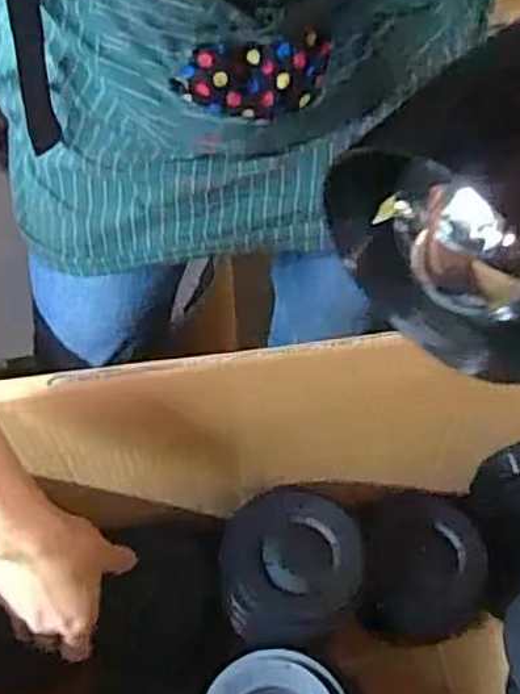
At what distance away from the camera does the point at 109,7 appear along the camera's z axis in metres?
0.468

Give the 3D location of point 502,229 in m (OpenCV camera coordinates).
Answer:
(0.108, -0.052, 0.350)

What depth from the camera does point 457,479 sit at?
2.302 feet

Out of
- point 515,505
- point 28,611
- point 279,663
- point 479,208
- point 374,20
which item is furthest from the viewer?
point 515,505

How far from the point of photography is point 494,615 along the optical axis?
69.8 cm

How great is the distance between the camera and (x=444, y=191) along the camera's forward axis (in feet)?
1.167

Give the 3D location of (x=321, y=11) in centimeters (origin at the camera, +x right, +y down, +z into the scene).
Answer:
(3.5, -19.4, 46.2)

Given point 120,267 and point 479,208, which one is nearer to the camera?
point 479,208

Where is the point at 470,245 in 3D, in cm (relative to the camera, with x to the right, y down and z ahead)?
(9.7, -4.6, 36.0)

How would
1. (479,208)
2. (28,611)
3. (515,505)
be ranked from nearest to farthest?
1. (479,208)
2. (28,611)
3. (515,505)

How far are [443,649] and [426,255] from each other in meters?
0.473

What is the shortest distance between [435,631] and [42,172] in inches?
20.84

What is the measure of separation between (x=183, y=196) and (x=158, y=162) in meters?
0.033

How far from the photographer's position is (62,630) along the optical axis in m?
0.527

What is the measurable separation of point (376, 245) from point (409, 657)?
47.0cm

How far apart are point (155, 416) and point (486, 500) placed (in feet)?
1.095

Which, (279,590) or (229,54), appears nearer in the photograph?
(229,54)

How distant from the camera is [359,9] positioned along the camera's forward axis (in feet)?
1.525

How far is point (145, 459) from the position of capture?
60.8 centimetres

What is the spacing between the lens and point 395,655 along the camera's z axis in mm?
712

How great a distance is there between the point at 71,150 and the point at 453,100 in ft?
0.999

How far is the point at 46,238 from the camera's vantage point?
24.68 inches

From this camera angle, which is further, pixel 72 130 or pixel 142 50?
pixel 72 130
